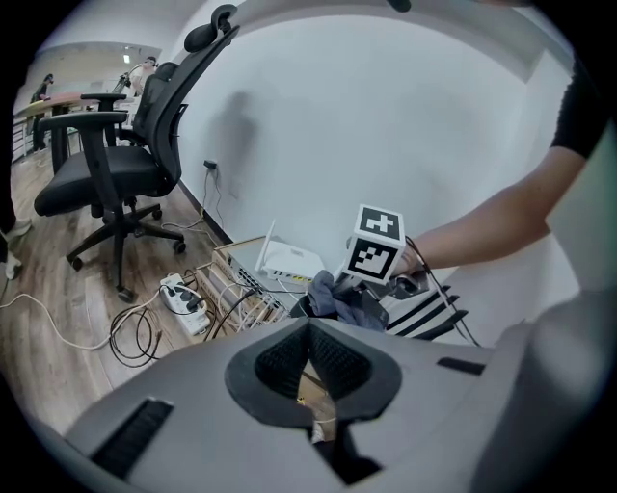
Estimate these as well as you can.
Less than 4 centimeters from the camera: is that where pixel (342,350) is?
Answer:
no
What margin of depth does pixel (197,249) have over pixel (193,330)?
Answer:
37.8 centimeters
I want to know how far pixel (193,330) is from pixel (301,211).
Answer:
53.6 centimeters
